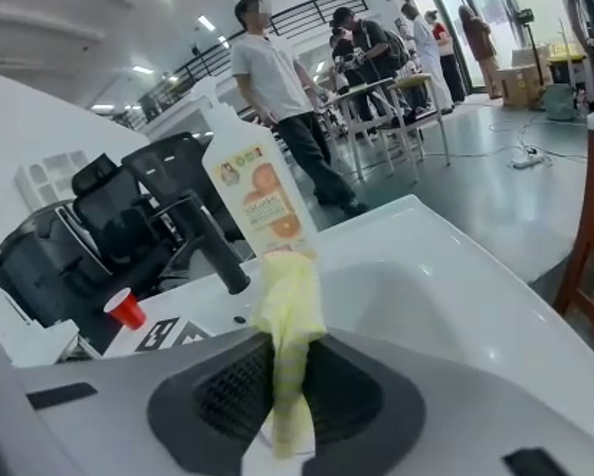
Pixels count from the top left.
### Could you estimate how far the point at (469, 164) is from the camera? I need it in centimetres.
About 128.7 centimetres.

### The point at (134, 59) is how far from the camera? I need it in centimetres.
388.1 centimetres, roughly.

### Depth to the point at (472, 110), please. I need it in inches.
Looks like 89.2 inches.

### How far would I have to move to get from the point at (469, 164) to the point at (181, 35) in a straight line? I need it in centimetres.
Around 713.6 centimetres, point to point.

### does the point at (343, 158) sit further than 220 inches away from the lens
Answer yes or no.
no

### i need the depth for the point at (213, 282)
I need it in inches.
About 16.9 inches from the camera.

